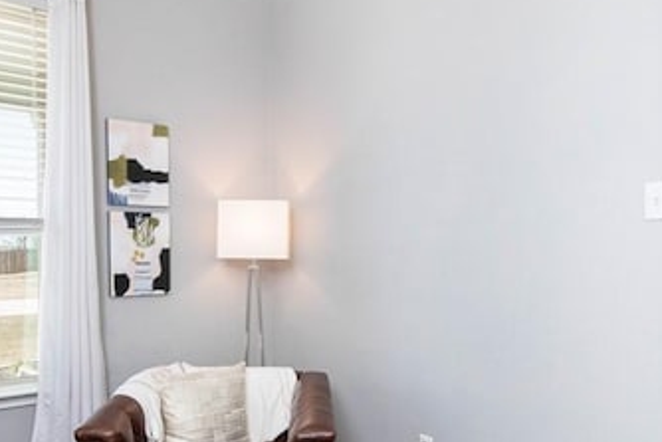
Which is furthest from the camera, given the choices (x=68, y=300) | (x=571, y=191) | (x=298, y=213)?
(x=298, y=213)

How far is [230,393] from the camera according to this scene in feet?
7.98

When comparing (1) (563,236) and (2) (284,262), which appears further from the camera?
(2) (284,262)

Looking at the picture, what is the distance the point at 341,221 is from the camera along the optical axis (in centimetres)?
305

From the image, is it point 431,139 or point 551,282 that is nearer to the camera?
point 551,282

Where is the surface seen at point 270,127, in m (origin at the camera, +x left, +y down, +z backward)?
(0.38, -0.56, -3.53)

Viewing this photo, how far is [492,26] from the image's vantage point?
2.37 metres

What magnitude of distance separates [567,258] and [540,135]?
46 cm

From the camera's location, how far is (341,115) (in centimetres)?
306

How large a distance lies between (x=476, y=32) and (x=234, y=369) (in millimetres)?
1748

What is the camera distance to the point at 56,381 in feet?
8.26

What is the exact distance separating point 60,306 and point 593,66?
234 cm

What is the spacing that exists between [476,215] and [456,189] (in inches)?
6.0

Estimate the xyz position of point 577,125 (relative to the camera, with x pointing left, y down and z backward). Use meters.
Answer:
(-0.85, -0.33, -2.09)

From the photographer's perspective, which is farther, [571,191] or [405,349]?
[405,349]

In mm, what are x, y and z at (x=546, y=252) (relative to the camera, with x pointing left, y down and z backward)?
(-772, 118, -2168)

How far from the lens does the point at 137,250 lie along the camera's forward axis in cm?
294

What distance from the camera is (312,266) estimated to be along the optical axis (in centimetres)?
323

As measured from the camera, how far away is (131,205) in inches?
115

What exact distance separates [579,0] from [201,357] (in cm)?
246

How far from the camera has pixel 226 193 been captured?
333 cm

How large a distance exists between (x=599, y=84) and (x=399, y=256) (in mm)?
1106

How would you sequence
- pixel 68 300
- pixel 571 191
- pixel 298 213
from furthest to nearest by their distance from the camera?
1. pixel 298 213
2. pixel 68 300
3. pixel 571 191
